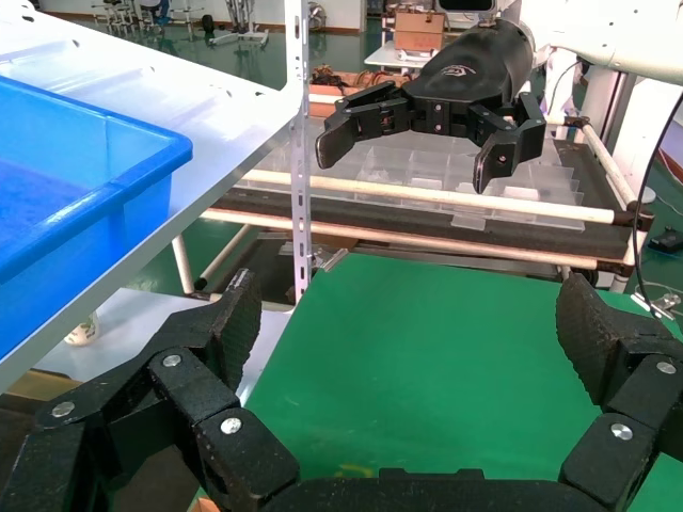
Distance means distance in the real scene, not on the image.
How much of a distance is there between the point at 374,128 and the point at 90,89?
0.40 metres

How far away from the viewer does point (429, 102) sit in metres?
0.32

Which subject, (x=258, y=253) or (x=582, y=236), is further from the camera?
(x=258, y=253)

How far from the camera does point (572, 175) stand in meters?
1.10

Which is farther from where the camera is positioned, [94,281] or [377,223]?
[377,223]

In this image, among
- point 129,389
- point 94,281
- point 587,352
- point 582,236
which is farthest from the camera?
point 582,236

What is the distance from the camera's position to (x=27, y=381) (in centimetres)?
68.9

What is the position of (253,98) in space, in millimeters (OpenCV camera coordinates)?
(-115, -208, 629)

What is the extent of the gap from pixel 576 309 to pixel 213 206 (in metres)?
1.02

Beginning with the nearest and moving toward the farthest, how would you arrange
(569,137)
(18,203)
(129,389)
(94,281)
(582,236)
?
1. (129,389)
2. (94,281)
3. (18,203)
4. (582,236)
5. (569,137)

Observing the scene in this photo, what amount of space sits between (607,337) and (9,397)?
0.78 m

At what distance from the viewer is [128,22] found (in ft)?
17.04

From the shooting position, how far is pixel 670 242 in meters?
2.32

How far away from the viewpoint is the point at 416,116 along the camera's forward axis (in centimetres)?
33.6

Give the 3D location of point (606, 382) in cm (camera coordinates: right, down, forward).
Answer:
(7.3, 3.5, 12.1)

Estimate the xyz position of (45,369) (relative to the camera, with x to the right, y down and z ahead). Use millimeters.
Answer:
(-463, 179, 770)

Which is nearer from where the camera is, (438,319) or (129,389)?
(129,389)

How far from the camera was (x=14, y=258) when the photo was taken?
0.23m

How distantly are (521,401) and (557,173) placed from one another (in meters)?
0.75

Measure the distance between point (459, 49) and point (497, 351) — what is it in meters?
0.42

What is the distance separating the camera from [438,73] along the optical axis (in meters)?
0.34

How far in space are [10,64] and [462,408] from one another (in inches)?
25.92

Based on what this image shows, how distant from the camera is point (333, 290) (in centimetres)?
74.6
